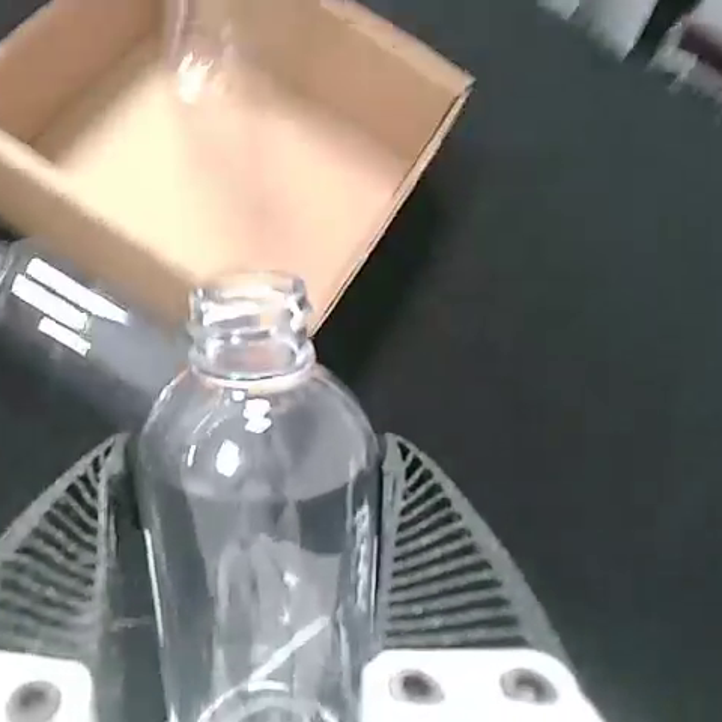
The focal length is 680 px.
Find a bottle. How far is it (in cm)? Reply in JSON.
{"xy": [56, 319], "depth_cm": 24.9}
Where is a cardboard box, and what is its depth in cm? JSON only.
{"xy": [72, 142], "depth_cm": 31.1}
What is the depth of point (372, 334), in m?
0.29
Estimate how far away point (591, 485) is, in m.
0.28
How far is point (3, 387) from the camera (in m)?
0.26
